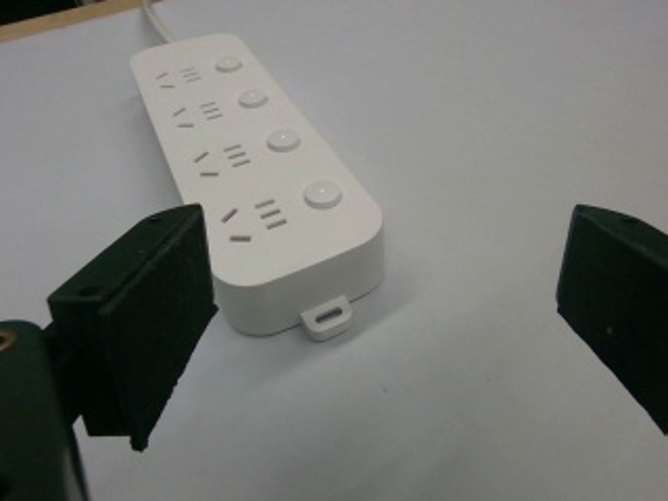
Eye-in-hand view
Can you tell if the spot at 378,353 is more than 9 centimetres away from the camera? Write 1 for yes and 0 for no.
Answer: 1
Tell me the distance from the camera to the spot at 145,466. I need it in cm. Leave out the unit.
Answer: 15.0
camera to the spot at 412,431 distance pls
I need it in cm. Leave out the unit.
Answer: 15.1
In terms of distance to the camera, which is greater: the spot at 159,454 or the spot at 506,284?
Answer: spot at 506,284
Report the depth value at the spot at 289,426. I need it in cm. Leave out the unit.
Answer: 15.5
